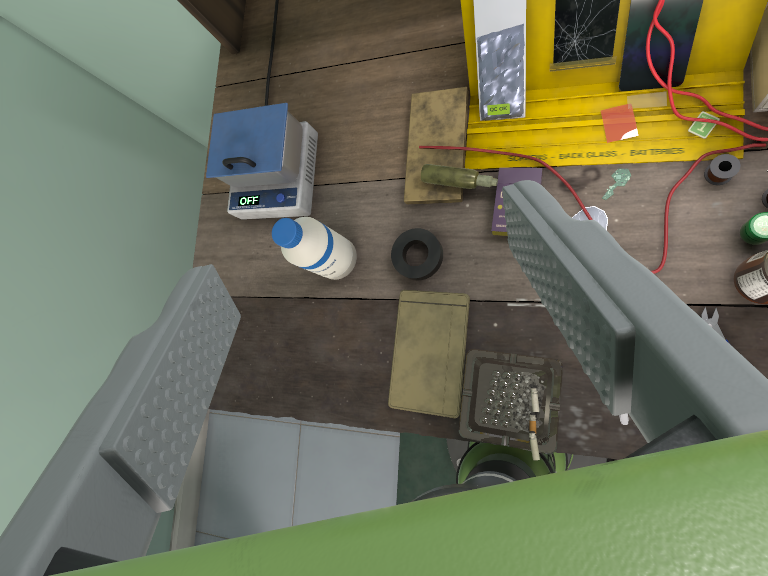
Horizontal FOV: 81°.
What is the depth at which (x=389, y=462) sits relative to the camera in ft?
4.523

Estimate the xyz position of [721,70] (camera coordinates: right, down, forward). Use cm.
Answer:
(41.1, -26.5, 54.8)

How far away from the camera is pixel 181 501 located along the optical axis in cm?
150.8

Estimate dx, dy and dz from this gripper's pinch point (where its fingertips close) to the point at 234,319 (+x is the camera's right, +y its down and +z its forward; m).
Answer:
(-0.042, 0.022, 0.002)

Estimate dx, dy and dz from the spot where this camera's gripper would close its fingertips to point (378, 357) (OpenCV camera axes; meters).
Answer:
(-0.001, 0.111, 0.497)

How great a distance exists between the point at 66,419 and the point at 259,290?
822mm

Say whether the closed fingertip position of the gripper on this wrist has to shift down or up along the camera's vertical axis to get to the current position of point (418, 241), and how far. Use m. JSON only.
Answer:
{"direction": "up", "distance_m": 0.055}

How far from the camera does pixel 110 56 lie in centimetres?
113.5

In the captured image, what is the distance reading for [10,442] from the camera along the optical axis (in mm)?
1038

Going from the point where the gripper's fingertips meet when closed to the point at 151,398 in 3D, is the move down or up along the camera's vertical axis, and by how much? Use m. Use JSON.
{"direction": "down", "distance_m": 0.035}

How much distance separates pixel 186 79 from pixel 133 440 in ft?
4.466

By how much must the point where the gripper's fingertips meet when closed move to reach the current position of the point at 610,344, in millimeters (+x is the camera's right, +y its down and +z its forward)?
(47, 21, -67)

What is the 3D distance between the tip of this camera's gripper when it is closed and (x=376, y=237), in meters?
0.532

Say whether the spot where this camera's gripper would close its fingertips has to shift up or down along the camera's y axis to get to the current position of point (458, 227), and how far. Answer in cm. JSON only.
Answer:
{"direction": "up", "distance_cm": 7.4}

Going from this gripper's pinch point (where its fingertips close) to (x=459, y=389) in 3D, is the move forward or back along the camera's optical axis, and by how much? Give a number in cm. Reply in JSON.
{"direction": "forward", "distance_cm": 44.7}

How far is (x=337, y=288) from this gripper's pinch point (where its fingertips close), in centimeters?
54.1

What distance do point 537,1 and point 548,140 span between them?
164mm

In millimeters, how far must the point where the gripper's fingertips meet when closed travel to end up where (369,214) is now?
548

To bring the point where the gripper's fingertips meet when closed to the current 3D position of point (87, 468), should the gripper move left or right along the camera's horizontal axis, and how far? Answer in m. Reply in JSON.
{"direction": "left", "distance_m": 0.047}

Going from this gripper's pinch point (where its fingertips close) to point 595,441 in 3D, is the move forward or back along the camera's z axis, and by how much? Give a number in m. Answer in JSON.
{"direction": "forward", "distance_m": 0.389}
